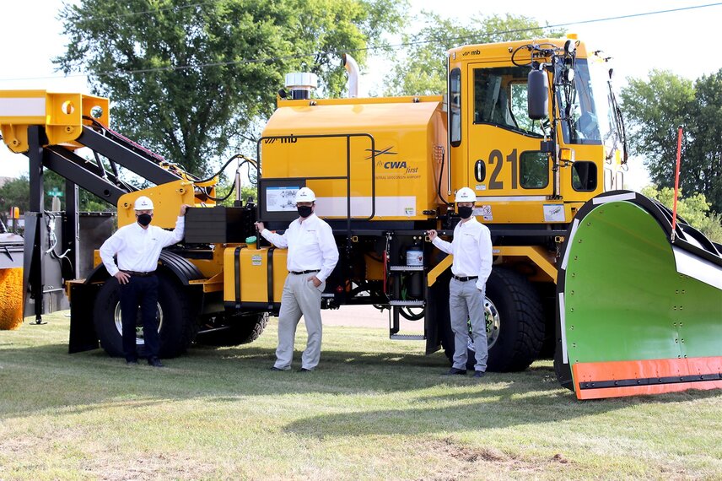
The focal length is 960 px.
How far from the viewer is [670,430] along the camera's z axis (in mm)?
7137

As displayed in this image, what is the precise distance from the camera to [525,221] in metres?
10.2

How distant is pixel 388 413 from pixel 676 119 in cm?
5327

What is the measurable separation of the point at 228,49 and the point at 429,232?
26.9m

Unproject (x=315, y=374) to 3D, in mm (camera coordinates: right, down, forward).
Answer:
(-489, 1422, 10227)

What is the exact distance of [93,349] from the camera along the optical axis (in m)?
12.3

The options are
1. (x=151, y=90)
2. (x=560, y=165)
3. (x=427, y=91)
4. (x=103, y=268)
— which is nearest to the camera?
(x=560, y=165)

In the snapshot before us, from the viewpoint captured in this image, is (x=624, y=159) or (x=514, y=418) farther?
(x=624, y=159)

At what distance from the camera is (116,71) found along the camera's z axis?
3516 centimetres

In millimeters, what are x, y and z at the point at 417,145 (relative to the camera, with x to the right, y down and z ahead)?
(606, -1025, 10383)

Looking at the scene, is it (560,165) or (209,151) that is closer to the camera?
(560,165)

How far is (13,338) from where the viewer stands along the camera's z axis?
44.0ft

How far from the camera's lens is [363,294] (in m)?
11.3

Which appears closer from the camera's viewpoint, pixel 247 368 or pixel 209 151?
pixel 247 368

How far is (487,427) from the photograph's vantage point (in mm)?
7270

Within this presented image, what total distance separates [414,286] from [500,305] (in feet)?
3.51

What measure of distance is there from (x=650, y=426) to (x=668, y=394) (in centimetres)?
136

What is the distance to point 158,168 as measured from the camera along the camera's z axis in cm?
1230

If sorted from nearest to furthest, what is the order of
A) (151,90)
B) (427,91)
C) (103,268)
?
1. (103,268)
2. (151,90)
3. (427,91)

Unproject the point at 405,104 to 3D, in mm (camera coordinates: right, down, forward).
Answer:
(502, -1543, 10891)

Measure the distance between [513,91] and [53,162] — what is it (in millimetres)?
6126

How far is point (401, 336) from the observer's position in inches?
413

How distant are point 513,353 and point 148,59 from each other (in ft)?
89.8
